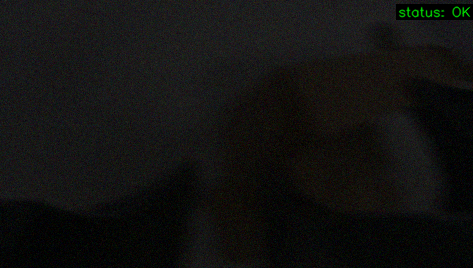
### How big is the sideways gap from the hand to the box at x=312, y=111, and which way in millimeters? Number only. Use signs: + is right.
48

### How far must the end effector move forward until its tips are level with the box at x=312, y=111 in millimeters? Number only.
14

